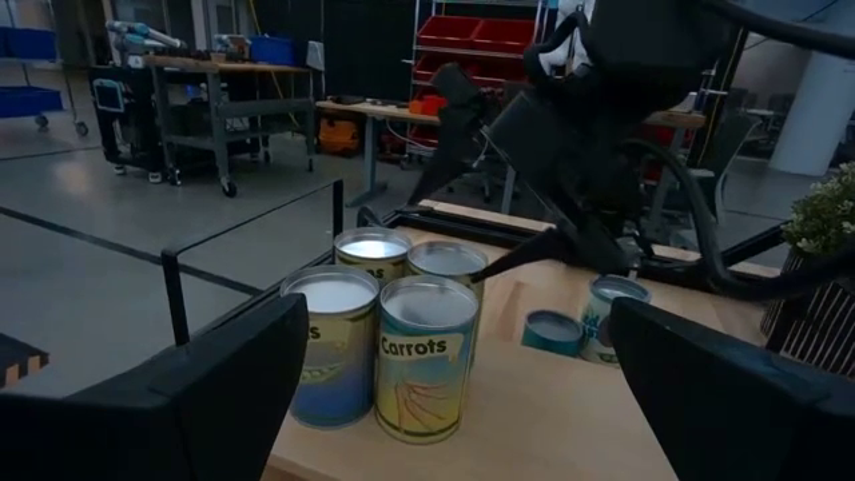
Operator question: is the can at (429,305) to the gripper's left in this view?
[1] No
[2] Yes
2
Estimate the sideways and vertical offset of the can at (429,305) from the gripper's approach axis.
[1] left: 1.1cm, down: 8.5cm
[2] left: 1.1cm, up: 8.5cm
1
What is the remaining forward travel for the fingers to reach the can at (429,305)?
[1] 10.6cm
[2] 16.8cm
2
